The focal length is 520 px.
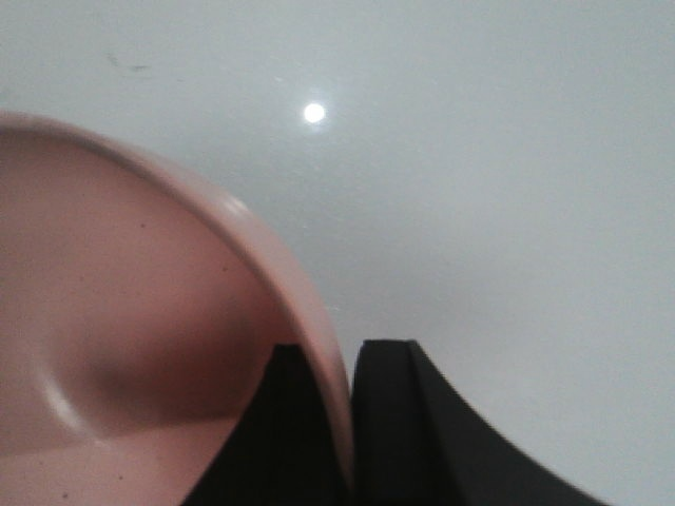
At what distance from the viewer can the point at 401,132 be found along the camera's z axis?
287 mm

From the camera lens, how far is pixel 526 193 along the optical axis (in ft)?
0.878

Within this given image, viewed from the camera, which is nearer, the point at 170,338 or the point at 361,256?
the point at 170,338

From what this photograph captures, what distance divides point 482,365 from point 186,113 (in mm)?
219

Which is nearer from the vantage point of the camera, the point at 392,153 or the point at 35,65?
the point at 392,153

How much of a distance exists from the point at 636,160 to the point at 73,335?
0.262 m

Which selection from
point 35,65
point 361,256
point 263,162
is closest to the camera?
point 361,256

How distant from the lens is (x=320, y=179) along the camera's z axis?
285 millimetres

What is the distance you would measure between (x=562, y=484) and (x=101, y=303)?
12.6cm

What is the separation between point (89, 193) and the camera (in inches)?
5.23

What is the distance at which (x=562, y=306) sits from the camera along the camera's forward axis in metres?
0.250

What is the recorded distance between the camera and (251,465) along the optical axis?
0.241 ft

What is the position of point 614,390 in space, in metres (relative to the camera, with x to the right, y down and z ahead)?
(0.127, 0.068, 0.237)

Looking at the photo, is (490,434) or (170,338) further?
(170,338)

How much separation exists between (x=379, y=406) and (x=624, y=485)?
0.196 metres

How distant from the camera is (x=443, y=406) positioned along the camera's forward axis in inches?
3.36

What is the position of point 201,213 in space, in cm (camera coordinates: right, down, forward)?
(-5.2, -1.1, 20.4)

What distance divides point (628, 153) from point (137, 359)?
24.7 centimetres

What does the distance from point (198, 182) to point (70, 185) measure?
0.485 feet

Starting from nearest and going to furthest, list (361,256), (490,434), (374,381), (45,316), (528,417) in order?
(490,434), (374,381), (45,316), (528,417), (361,256)

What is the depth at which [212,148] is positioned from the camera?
0.303 m

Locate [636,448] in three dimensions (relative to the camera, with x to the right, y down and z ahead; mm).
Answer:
(133, 91, 230)

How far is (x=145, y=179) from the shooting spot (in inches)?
5.24
